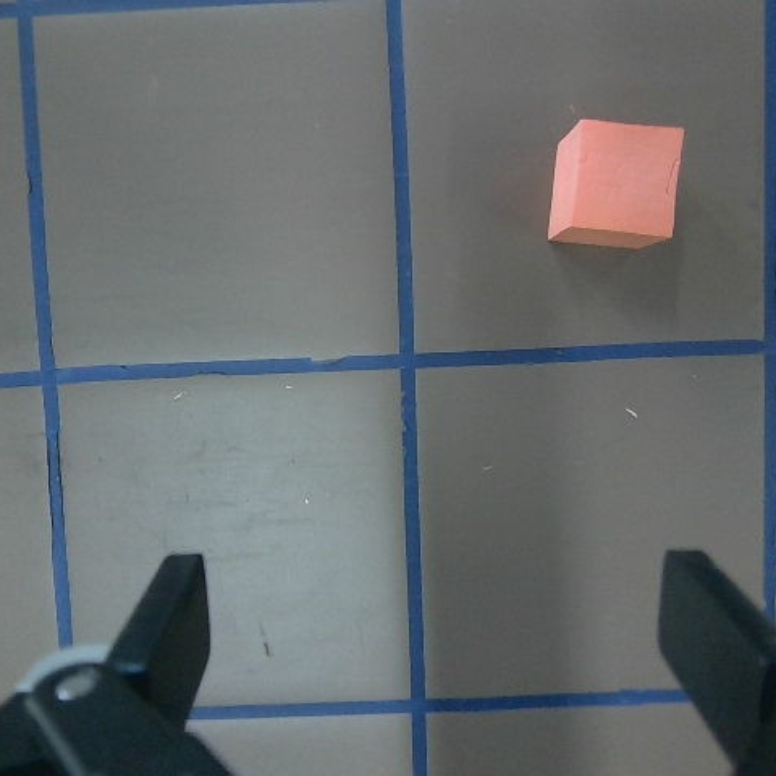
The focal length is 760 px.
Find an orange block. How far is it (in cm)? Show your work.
Position in the image: (615, 186)
Edge pixels: (609, 246), (622, 124)
Apparent size = sqrt((622 - 609)^2 + (246 - 124)^2) = 123 px
Actual size: about 7.3 cm
Depth = focal length * actual size / apparent size = 760 * 7.3 / 123 = 45.1 cm
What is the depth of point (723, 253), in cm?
49.7
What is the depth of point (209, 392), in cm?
50.6
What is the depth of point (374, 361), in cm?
50.3
